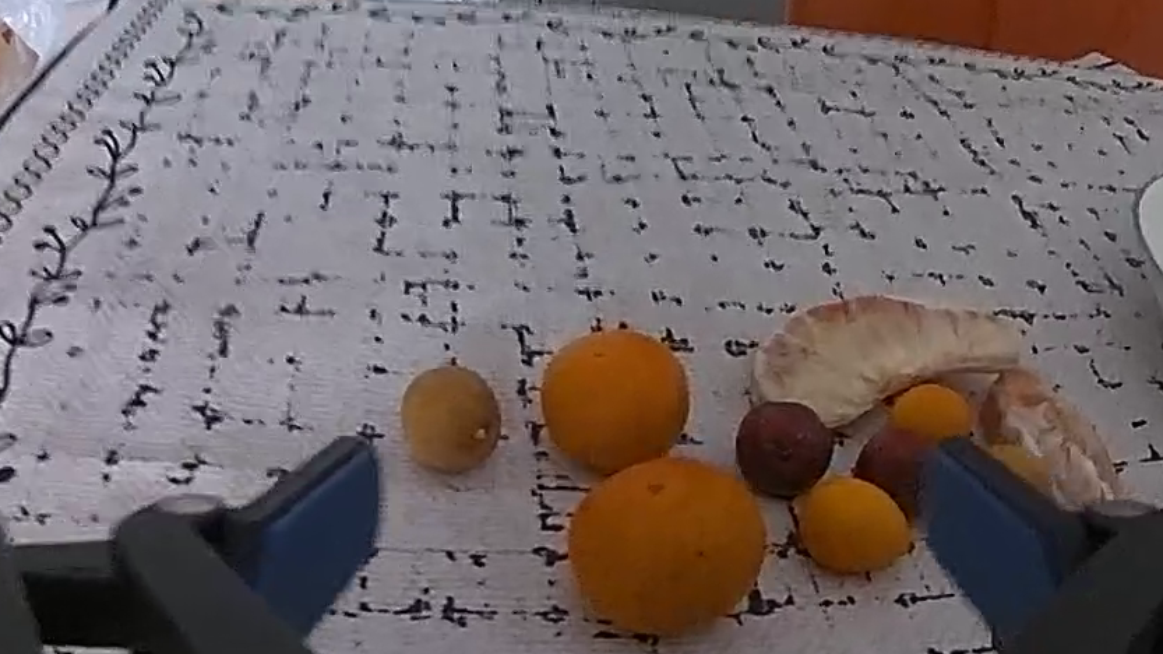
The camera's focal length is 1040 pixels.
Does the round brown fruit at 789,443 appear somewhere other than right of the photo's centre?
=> no
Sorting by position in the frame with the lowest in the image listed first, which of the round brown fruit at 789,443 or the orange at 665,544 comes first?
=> the orange
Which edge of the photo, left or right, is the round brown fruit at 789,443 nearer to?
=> right
